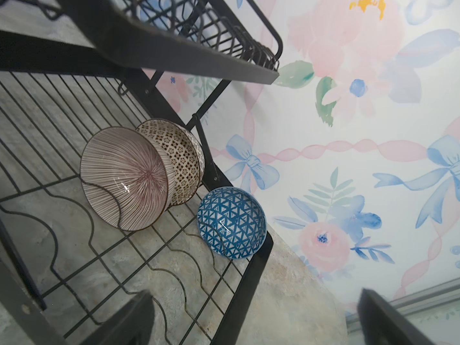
Is the pink-striped bowl at pixel [126, 166] still farther away than 0.33m along the line the tool tip is pointing? Answer in JSON.

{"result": false}

Which ways, and how much each, should the gripper shift so its fingertips land on the dish rack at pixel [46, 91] (m)? Answer in JSON. Count left and down and forward as positive.

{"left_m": 0.292, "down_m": -0.053, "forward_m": 0.266}

tcp to the blue geometric bowl at pixel [229, 216] along the approach axis, how far
I need it in m. Answer in JSON.

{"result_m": 0.261}

What's the left-right separation from the fingertips to the pink-striped bowl at pixel [126, 166] (m)? Answer in JSON. Count left as positive.

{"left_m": 0.170}

